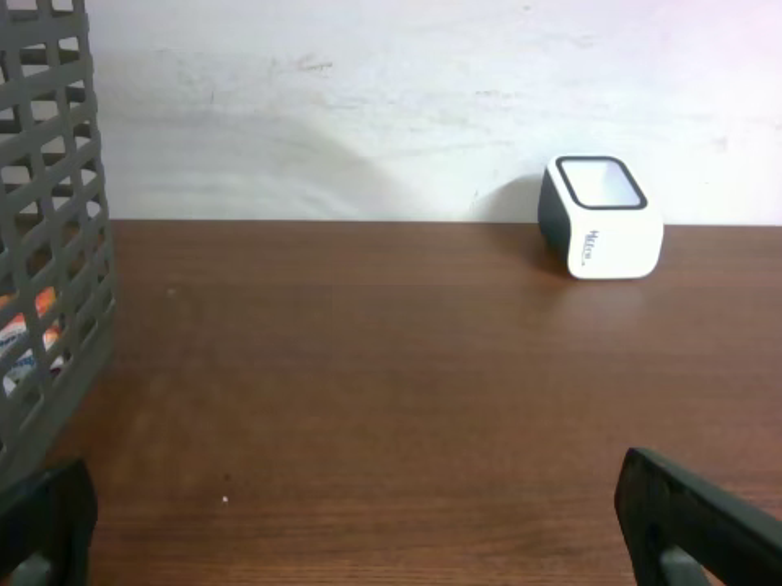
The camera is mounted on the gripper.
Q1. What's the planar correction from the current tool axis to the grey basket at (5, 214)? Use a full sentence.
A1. Depth aside, aligning with the grey basket needs a move of 14.1 centimetres to the left and 0.9 centimetres up.

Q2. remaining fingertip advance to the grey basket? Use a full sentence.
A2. The approach depth from the fingertips to the grey basket is about 13.1 centimetres.

